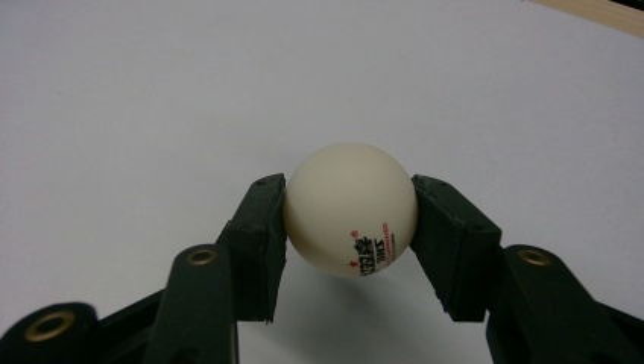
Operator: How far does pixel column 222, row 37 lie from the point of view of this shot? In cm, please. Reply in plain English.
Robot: Its depth is about 20.8cm.
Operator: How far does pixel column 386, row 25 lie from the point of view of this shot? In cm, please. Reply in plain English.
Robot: Its depth is about 22.1cm.
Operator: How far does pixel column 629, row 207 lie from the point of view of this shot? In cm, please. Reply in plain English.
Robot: Its depth is about 15.7cm.
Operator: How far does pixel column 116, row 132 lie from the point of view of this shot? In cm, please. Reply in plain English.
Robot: Its depth is about 16.8cm.
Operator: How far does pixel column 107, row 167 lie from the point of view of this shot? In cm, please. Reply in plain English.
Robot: Its depth is about 15.7cm.
